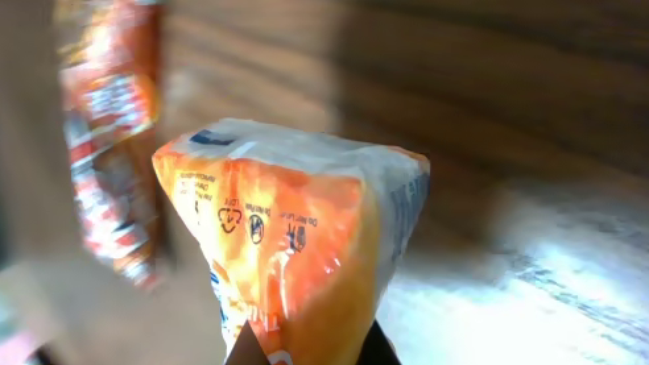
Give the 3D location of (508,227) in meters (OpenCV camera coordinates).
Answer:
(0.043, 0.010, 0.102)

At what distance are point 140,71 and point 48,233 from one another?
0.261 meters

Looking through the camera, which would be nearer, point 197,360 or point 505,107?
point 505,107

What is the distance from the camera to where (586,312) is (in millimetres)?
99

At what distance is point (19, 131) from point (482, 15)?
329 mm

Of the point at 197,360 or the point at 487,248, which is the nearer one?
the point at 487,248

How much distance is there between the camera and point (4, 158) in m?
0.346

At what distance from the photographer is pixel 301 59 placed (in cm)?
12.1

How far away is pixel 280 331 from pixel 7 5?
0.272m

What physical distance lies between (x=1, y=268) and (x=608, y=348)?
1.821 ft

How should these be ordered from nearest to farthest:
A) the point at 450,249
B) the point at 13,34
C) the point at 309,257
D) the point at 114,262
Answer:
1. the point at 309,257
2. the point at 450,249
3. the point at 114,262
4. the point at 13,34

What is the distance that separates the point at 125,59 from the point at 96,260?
19.1 cm

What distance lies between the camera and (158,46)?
0.157 meters

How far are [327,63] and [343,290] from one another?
70 mm

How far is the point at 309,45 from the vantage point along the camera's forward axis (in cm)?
11.8

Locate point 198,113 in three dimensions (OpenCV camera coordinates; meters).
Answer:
(-0.048, -0.026, 0.159)

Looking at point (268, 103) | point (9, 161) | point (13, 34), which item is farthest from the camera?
point (9, 161)

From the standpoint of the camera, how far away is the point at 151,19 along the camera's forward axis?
5.79 inches

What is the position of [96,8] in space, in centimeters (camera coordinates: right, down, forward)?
(-7.6, -5.8, 13.8)

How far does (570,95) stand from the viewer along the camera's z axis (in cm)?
8.5

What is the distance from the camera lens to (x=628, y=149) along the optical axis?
8.3cm

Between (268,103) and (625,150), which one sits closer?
(625,150)

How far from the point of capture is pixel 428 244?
0.386 ft
